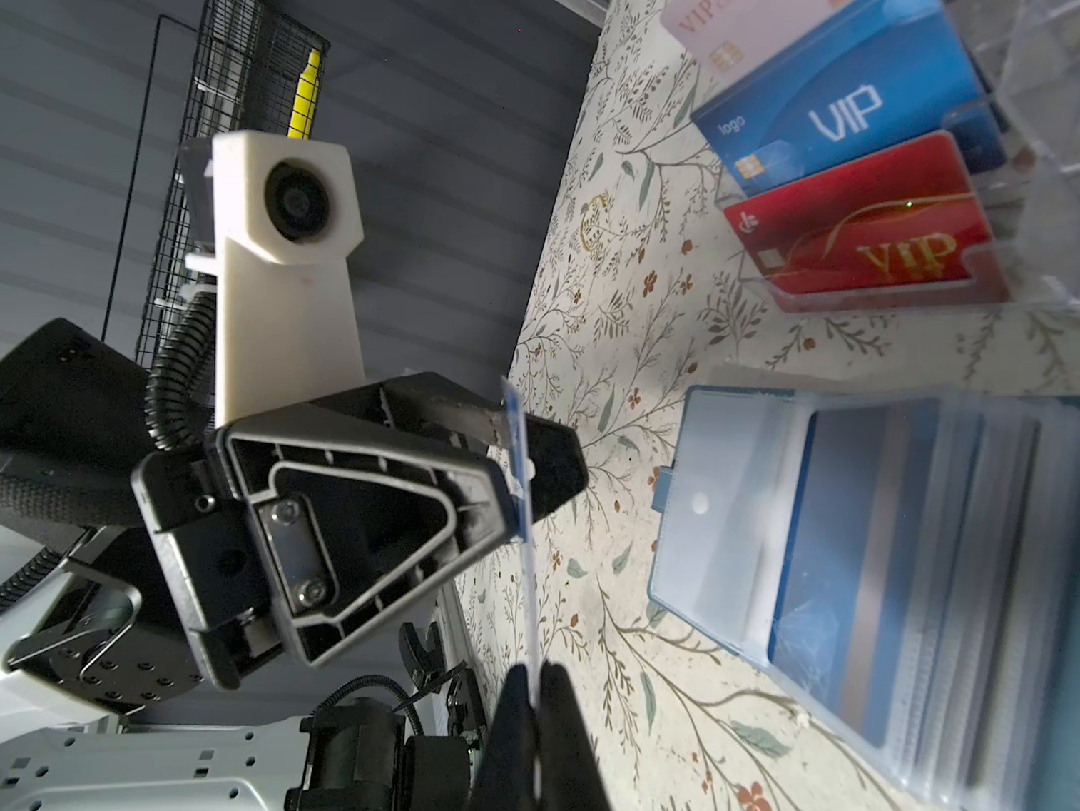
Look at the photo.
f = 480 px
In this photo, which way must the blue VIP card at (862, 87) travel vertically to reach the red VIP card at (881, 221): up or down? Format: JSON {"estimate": "down"}
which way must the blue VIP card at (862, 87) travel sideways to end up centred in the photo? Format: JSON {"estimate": "left"}
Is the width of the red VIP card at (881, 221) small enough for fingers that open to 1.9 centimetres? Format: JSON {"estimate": false}
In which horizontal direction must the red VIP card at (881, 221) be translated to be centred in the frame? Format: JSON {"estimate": "left"}
